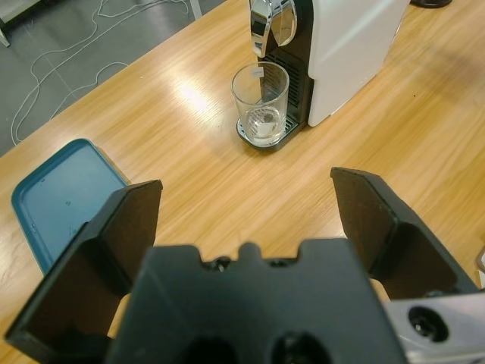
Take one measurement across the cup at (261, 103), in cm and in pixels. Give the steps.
Actual span ≈ 6.4 cm
Edge pixels: (236, 103), (286, 103)
Apparent span = 286 − 236 = 50 px
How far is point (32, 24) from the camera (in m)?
2.19
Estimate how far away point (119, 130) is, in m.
0.42
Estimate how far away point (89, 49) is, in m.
1.82
